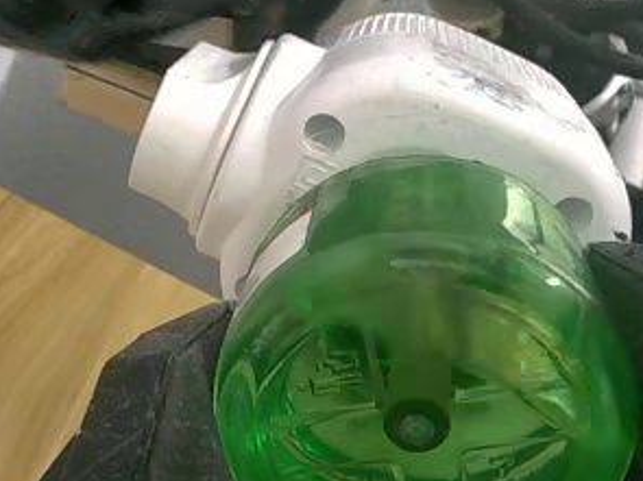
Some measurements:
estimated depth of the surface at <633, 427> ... 84 millimetres
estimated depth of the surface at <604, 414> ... 83 millimetres
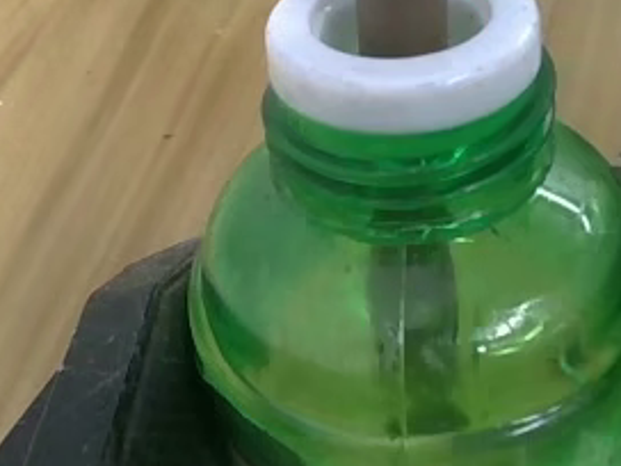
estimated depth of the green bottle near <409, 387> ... 72 millimetres
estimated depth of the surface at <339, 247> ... 73 millimetres
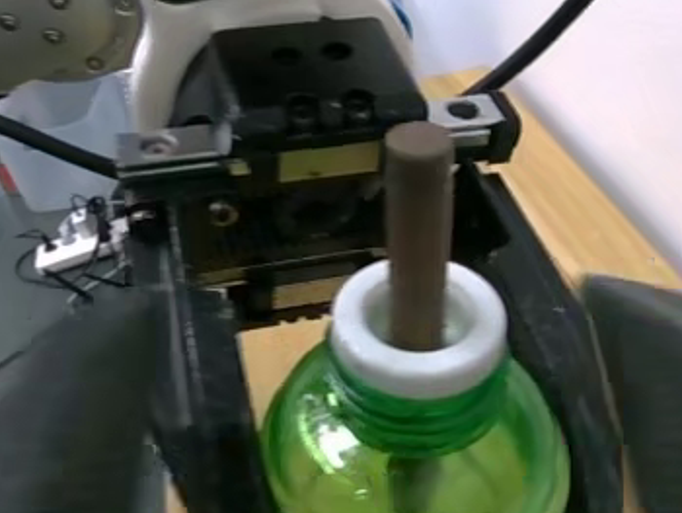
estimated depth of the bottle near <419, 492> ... 101 millimetres
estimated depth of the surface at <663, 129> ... 457 millimetres
